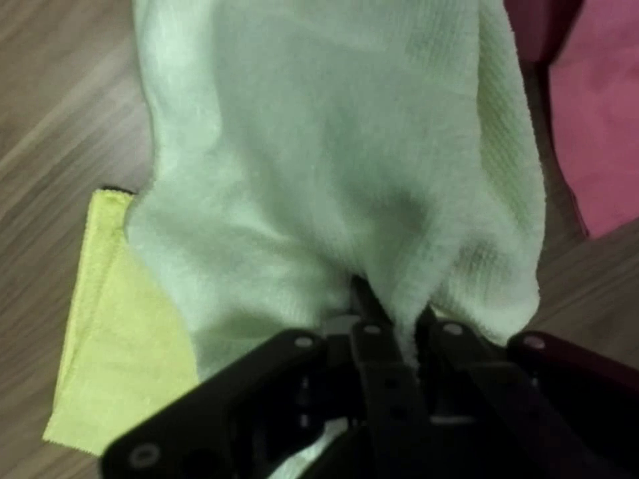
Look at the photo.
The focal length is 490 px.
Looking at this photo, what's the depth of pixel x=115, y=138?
Estimated at 23.3 centimeters.

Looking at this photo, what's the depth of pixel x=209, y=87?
Estimated at 17.8 centimeters.

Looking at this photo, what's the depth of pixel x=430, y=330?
Estimated at 13.2 centimeters.

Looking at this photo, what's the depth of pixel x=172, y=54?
Estimated at 17.6 centimeters.

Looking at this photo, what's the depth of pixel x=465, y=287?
Estimated at 15.8 centimeters.

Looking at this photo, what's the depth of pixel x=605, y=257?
Estimated at 25.2 centimeters.

